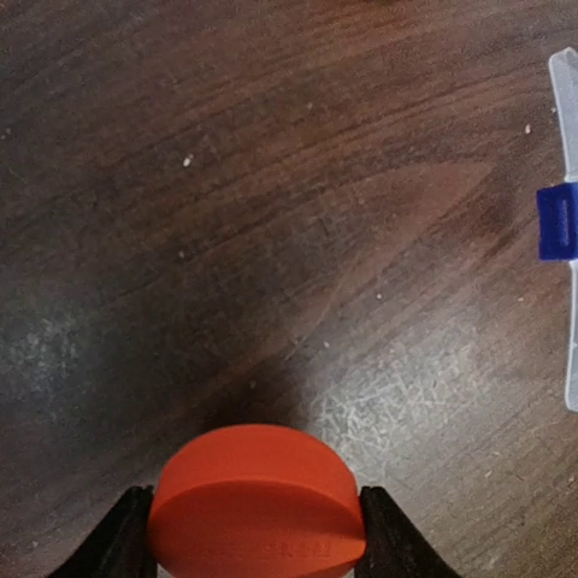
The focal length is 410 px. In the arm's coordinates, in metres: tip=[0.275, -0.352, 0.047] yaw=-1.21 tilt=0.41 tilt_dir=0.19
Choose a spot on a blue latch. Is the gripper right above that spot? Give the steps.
Blue latch: pixel (559, 204)
Spot straight below the gripper: (255, 511)
Gap right in the picture ≈ 0.100 m
Gap up in the picture ≈ 0.085 m
Picture right, in the arm's axes = (cos(yaw), sin(yaw)) = (cos(-1.21), sin(-1.21)) = (0.353, -0.936)
Picture up, in the arm's axes = (-sin(yaw), cos(yaw)) = (0.936, 0.353)
Move = gap right × picture right + gap up × picture up = 0.100 × (0.353, -0.936) + 0.085 × (0.936, 0.353) = (0.115, -0.064) m
Target = tip + move = (0.275, -0.352) + (0.115, -0.064) = (0.390, -0.416) m
Distance to move = √(0.115² + (-0.064)²) = 0.132 m
Lined up (within 0.02 m)? 0.132 ≥ 0.02, so no
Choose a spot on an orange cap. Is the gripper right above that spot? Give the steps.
Orange cap: pixel (257, 500)
Spot straight below the gripper: (255, 511)
Gap right in the picture ≈ -0.002 m
Gap up in the picture ≈ 0.016 m
Picture right, in the arm's axes = (cos(yaw), sin(yaw)) = (cos(-1.21), sin(-1.21)) = (0.353, -0.936)
Picture up, in the arm's axes = (-sin(yaw), cos(yaw)) = (0.936, 0.353)
Move = gap right × picture right + gap up × picture up = -0.002 × (0.353, -0.936) + 0.016 × (0.936, 0.353) = (0.014, 0.008) m
Target = tip + move = (0.275, -0.352) + (0.014, 0.008) = (0.289, -0.344) m
Distance to move = √(0.014² + 0.008²) = 0.016 m
Lined up (within 0.02 m)? 0.016 < 0.02, so yes
